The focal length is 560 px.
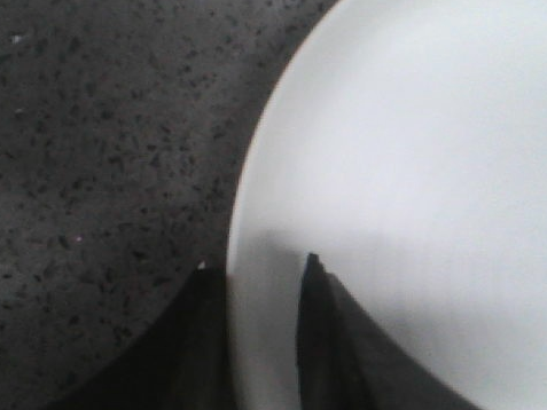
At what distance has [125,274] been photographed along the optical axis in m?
0.130

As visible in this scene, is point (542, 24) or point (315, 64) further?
point (542, 24)

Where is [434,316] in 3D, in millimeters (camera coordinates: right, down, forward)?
(43, 30, 152)

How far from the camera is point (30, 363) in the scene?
12.3cm

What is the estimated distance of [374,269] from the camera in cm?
14.8

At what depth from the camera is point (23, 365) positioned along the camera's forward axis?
0.402 feet

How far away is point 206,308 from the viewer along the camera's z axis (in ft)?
0.347

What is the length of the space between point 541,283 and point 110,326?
11.8cm

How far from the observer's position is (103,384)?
7.7 centimetres

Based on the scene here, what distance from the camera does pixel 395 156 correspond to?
0.499 ft

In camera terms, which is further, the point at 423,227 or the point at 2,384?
the point at 423,227

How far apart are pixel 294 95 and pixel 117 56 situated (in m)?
0.044

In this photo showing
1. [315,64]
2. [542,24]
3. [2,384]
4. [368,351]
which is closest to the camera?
[368,351]

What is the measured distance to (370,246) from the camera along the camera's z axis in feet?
0.485

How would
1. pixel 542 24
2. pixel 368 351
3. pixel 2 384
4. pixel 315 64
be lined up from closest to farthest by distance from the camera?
pixel 368 351 → pixel 2 384 → pixel 315 64 → pixel 542 24

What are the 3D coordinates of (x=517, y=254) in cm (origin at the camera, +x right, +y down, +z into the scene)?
(6.9, 1.4, 16.1)

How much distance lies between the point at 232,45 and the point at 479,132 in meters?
0.075

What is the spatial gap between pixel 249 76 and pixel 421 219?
0.197ft

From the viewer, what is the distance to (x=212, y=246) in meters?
0.136

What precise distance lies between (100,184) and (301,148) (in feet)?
0.163

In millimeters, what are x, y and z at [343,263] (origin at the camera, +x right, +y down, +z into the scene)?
(18, 15, 145)

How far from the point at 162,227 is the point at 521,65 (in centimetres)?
11.5

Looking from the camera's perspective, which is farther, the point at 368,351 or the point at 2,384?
the point at 2,384
